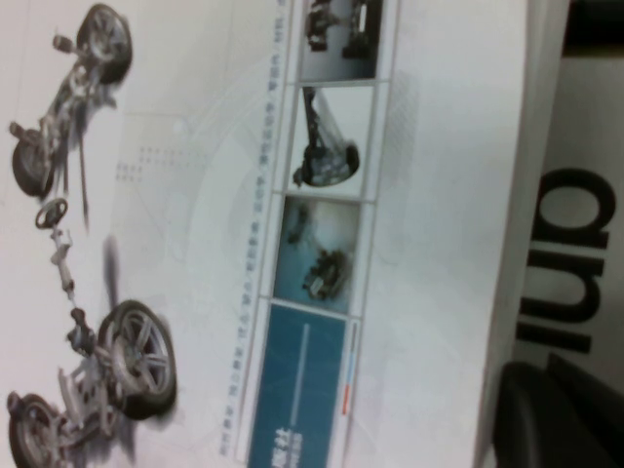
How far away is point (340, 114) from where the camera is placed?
0.116m

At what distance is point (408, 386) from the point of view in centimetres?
10.9

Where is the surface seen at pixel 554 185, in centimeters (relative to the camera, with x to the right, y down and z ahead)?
(4.9, -1.2, 11.9)

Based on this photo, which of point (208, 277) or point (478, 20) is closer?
point (478, 20)

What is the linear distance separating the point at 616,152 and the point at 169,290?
102 millimetres

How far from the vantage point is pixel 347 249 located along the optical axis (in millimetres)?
116

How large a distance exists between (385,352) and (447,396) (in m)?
0.014

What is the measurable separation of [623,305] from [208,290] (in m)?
0.086

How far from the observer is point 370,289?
4.45 inches

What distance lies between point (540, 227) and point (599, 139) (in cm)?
2.0

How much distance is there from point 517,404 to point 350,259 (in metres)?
0.039

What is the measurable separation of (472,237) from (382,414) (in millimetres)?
37

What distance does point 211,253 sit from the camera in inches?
5.39

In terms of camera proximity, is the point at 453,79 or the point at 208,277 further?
the point at 208,277

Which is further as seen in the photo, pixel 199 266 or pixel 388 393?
pixel 199 266

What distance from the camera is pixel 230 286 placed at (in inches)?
5.25

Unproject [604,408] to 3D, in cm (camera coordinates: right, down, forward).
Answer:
(4.7, 2.6, 9.5)

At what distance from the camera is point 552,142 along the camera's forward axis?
0.390 ft

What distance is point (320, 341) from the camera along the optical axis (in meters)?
0.119

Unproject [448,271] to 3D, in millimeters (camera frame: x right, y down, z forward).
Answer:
(24, 4, 105)

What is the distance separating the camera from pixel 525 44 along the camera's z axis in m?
0.098
